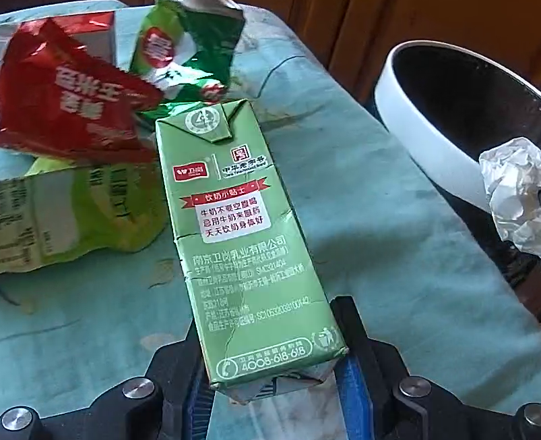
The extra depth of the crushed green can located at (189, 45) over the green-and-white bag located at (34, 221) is 4 cm.
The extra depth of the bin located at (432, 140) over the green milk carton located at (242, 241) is 15 cm.
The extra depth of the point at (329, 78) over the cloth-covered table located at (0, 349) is 16 cm.
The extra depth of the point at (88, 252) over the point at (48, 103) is 4 cm.
